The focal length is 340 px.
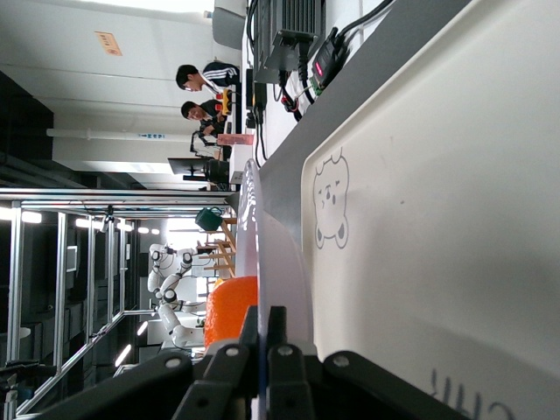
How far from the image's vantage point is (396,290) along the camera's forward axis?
0.235 m

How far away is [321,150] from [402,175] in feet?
0.512

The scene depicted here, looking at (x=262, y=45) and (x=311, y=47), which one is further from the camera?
(x=262, y=45)

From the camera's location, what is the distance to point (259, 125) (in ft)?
3.023

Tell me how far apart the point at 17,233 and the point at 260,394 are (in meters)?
2.248

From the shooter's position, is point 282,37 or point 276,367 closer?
point 276,367

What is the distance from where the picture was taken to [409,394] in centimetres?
9.5

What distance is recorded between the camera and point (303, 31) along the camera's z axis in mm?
419

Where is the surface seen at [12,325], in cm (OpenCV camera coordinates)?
(-147.1, 62.5, 182.5)

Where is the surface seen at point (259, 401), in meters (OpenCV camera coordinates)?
(-0.009, 0.071, 0.125)

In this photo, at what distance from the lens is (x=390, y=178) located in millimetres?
247

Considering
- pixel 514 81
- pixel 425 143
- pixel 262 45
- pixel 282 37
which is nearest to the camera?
pixel 514 81

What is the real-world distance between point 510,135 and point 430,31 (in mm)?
98

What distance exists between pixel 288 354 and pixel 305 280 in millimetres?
67

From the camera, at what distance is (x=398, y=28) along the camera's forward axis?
0.244m

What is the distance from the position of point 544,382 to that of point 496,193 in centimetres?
7.9

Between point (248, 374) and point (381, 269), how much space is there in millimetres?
164

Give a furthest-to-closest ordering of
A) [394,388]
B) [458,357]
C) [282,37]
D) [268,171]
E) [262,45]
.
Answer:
[268,171] > [262,45] > [282,37] > [458,357] > [394,388]

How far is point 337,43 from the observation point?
14.03 inches

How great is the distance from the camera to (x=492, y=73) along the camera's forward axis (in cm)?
15.8

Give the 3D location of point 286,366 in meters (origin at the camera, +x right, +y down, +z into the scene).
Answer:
(0.001, 0.051, 0.111)

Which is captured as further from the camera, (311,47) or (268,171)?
(268,171)

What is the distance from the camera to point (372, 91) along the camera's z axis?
284 mm
